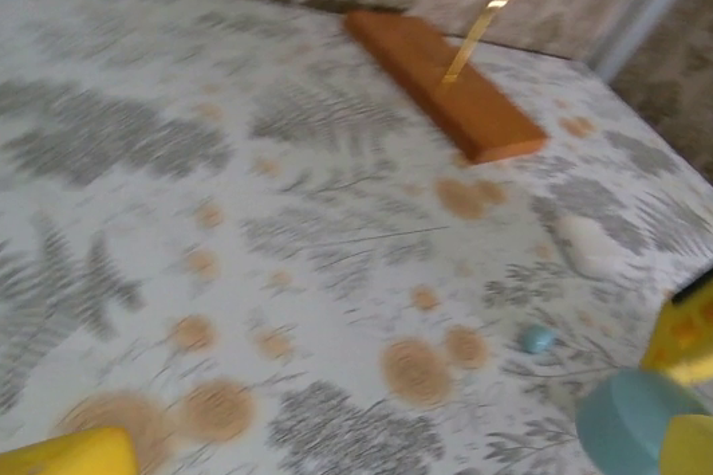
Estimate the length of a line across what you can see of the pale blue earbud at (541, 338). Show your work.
Real size ≈ 2.3 cm
Opposite edges: (519, 338), (555, 338)
Size in pixels = 555 - 519 = 36 px
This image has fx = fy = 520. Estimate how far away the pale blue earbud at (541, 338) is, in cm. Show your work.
Distance from the camera = focal length * real size / size in pixels = 520 * 2.3 / 36 = 33.2 cm
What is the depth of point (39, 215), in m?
0.25
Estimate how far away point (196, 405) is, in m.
0.22
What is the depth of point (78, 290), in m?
0.23
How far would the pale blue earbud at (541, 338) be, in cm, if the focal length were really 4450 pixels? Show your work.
Distance from the camera = focal length * real size / size in pixels = 4450 * 2.3 / 36 = 284.3 cm
